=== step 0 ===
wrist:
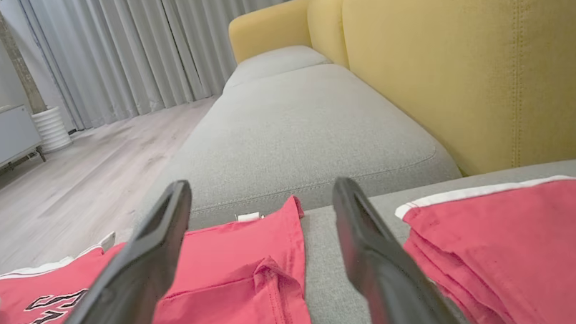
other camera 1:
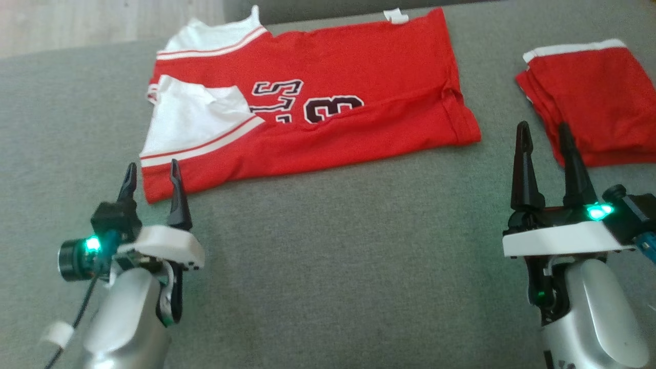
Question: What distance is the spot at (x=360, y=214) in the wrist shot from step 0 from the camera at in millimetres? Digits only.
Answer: 96

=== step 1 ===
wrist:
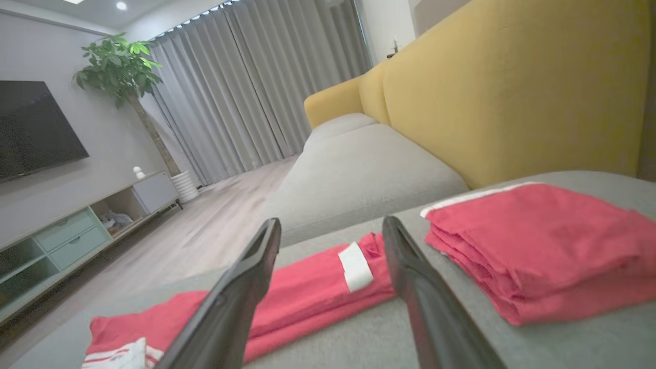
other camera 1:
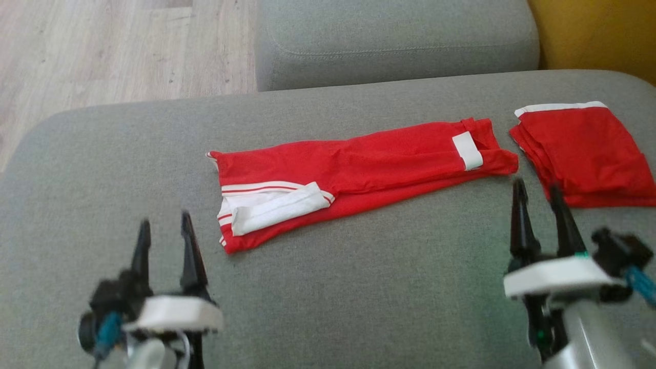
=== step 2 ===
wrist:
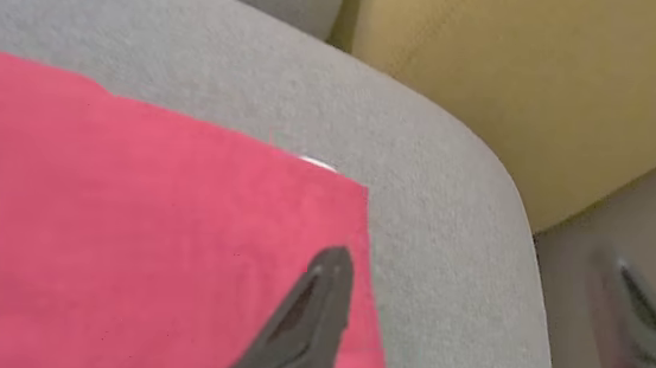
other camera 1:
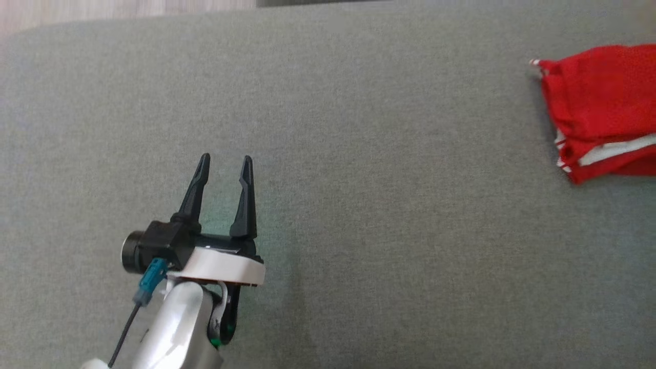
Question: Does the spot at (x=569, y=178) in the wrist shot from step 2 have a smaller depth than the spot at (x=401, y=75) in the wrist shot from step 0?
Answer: Yes.

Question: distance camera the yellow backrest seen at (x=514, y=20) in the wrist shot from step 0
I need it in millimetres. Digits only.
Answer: 458

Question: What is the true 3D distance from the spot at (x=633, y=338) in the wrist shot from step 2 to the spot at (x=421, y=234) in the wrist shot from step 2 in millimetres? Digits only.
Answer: 246

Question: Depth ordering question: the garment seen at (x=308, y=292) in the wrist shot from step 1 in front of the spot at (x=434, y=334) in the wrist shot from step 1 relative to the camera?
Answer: No.

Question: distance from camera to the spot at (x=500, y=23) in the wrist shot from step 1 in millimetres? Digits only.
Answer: 420

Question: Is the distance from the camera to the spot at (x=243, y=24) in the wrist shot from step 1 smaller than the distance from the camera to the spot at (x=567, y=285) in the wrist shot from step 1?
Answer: No.

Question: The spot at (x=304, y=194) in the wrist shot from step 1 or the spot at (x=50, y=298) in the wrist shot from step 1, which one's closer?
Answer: spot at (x=304, y=194) in the wrist shot from step 1

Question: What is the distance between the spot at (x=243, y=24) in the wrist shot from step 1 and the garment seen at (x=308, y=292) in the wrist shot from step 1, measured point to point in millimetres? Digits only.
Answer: 3805

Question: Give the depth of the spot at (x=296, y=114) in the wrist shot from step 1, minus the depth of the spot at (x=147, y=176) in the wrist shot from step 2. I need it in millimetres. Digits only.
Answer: 3261

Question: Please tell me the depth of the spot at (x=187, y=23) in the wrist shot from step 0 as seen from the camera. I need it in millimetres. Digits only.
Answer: 3345

